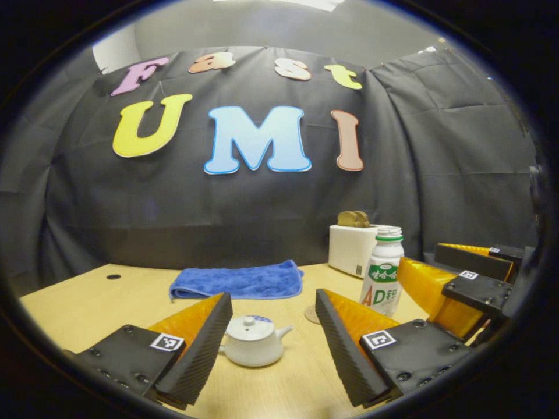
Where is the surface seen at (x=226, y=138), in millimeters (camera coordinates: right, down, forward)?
(-200, -312, 657)

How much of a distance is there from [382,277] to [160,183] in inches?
28.83

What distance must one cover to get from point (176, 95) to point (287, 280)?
963mm

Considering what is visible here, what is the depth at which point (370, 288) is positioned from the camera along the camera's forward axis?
8.85 inches

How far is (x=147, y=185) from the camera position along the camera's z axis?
1.913 ft

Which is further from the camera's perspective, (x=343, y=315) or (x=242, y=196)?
(x=242, y=196)

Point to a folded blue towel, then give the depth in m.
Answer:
(240, 281), 0.479 m

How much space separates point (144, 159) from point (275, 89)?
671 millimetres

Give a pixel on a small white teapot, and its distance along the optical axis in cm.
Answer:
(252,347), 17.2 cm

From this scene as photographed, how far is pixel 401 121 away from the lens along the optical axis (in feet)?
2.16

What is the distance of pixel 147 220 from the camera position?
1.921 ft

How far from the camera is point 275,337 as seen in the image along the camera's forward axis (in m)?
0.20

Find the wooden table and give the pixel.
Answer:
(89, 302)

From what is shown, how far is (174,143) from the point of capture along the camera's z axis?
0.61 meters

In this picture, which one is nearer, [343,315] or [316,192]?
[343,315]

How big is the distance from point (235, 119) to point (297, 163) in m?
0.33

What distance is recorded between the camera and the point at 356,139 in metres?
0.77

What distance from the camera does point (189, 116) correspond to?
0.63m

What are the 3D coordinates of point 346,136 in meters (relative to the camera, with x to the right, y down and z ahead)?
(0.301, -0.373, 0.752)

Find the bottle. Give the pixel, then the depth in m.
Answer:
(382, 279), 0.210 m

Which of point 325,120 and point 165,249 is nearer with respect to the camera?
point 165,249
